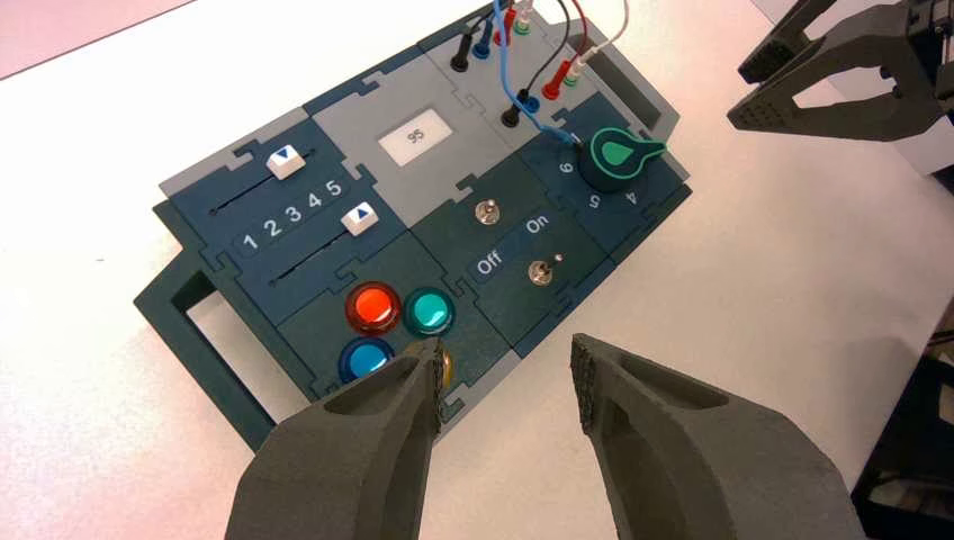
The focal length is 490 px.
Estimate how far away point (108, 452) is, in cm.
30.6
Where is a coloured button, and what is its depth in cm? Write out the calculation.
Position in the image: (372, 307)
Opposite edges: (345, 308), (401, 308)
Span in pixels = 401 − 345 = 56 px
Actual span ≈ 3.1 cm
Distance from the camera = focal length × actual span ÷ span in pixels = 490 × 3.1 ÷ 56 = 27.1 cm
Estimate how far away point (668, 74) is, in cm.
52.7
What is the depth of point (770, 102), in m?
0.234
